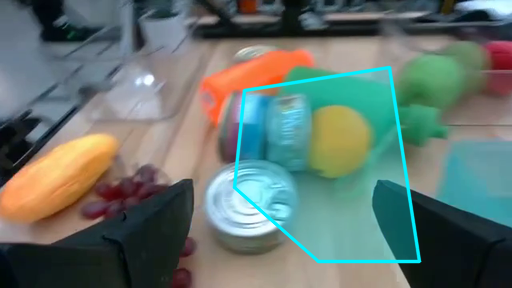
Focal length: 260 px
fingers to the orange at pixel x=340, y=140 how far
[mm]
I'd put it at 157 millimetres.
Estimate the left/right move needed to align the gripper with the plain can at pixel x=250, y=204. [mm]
From here, 17 millimetres to the left.
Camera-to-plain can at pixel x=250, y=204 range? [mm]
227 millimetres, roughly.
